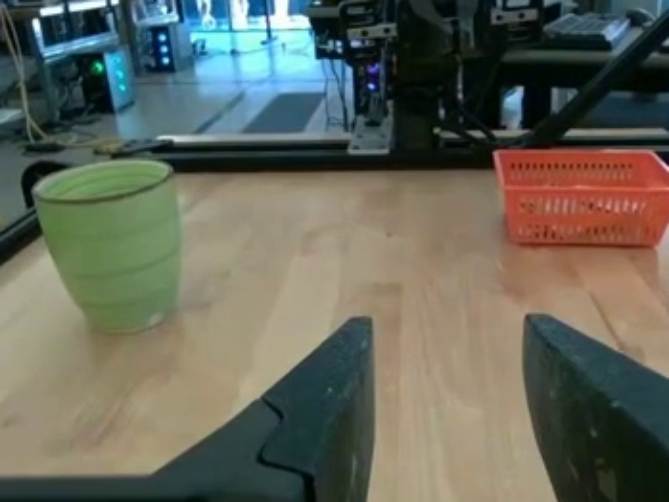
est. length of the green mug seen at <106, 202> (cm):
12.3
